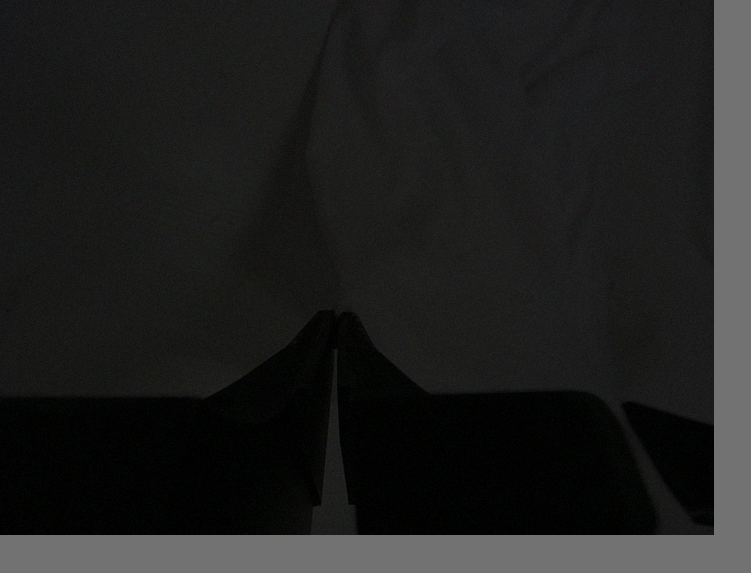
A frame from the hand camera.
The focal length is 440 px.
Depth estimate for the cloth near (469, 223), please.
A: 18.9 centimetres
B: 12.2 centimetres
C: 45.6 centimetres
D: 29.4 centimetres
D: 29.4 centimetres
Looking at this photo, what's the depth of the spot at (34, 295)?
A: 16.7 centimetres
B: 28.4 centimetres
A: 16.7 centimetres
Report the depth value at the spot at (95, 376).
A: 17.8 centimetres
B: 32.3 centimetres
A: 17.8 centimetres
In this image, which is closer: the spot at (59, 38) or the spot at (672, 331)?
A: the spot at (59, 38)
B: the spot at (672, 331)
A: the spot at (59, 38)
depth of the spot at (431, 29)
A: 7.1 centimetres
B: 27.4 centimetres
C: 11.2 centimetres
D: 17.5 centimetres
B: 27.4 centimetres
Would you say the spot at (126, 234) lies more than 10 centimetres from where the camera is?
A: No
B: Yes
B: Yes
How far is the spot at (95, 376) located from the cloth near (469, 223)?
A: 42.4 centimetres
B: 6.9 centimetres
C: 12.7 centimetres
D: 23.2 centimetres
D: 23.2 centimetres
